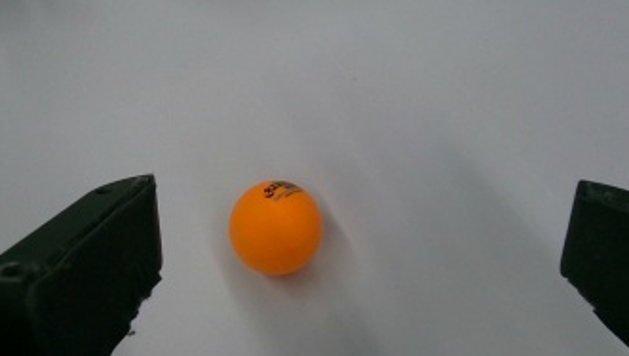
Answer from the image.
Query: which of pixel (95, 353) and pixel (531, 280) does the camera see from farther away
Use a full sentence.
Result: Between pixel (95, 353) and pixel (531, 280), the greater distance from the camera belongs to pixel (531, 280).
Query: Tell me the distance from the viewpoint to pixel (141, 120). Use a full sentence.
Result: Along the camera's viewing axis, pixel (141, 120) is 23.0 centimeters out.
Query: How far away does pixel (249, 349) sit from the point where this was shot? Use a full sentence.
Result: Along the camera's viewing axis, pixel (249, 349) is 17.8 centimeters out.
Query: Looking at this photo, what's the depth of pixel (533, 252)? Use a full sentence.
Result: Looking through the camera, pixel (533, 252) is about 20.0 centimeters away.
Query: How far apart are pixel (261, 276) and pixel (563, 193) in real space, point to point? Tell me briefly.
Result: Straight-line distance, pixel (261, 276) to pixel (563, 193): 16.1 centimeters.
